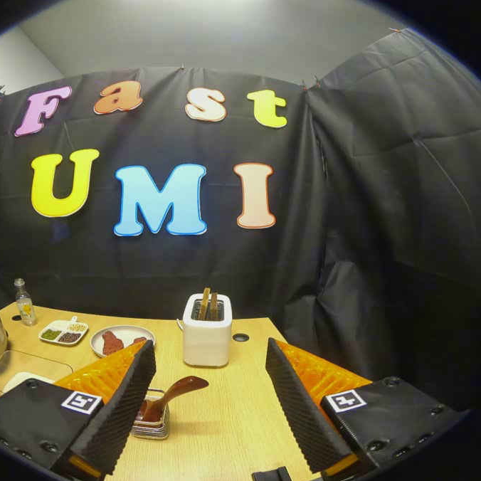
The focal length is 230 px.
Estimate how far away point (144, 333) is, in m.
0.688
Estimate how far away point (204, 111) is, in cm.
82.5
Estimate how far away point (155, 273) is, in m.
0.863
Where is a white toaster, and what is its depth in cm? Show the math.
Location: (206, 338)
Opposite edges: (181, 328), (231, 330)
Size in pixels = √((231 - 181)² + (330 - 328)²) = 50 px
Actual size ≈ 12.2 cm
Depth = focal length × actual size / size in pixels = 230 × 12.2 / 50 = 56.1 cm
